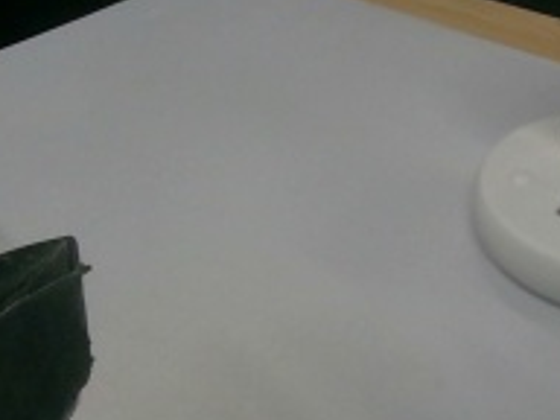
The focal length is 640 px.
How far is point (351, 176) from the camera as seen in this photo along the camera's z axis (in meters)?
0.351

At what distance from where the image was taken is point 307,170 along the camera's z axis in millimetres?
361

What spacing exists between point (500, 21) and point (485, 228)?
298 millimetres

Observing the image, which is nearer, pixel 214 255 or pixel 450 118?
pixel 214 255

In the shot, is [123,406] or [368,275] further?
[368,275]

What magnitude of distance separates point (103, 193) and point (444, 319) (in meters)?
0.207

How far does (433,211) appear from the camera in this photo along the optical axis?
0.319m

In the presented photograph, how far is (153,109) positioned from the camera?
436 mm

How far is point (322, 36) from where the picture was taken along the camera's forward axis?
1.600ft

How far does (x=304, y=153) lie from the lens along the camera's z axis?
0.375 meters

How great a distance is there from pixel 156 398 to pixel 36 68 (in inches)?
13.36

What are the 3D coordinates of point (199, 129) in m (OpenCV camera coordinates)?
(-0.050, -0.051, 0.409)

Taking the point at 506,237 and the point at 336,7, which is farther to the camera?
the point at 336,7

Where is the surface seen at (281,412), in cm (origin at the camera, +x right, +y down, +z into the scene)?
(0.1, 7.9, 24.4)

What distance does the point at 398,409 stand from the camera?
23.7 centimetres

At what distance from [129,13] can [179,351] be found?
0.386m

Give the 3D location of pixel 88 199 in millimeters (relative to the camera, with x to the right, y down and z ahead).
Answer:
(-107, -6, 369)

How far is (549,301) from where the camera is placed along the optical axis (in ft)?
0.868

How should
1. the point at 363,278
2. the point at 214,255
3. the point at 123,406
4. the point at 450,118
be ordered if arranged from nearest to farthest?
the point at 123,406 → the point at 363,278 → the point at 214,255 → the point at 450,118

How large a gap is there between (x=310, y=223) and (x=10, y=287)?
25.5 centimetres

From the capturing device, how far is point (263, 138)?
392 mm

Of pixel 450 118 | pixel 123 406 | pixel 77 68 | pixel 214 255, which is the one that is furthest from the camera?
pixel 77 68
